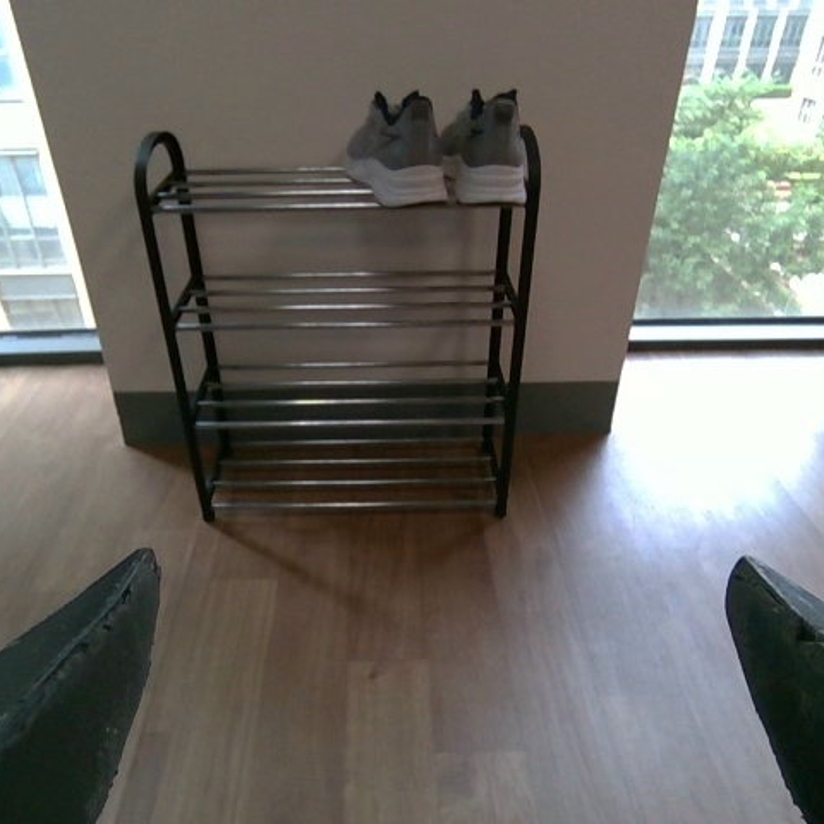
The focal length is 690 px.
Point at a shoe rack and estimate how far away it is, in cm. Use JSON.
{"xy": [340, 433], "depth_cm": 121.2}
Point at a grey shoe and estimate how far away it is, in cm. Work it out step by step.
Location: (393, 153)
Edges: (388, 106), (398, 205)
Size in pixels = sqrt((398 - 388)**2 + (205 - 106)**2) = 100 px
Physical size ~ 13.1 cm
Depth = focal length * physical size / size in pixels = 690 * 13.1 / 100 = 90.4 cm
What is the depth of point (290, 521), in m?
1.078
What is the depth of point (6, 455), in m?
1.210
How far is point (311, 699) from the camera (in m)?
0.815
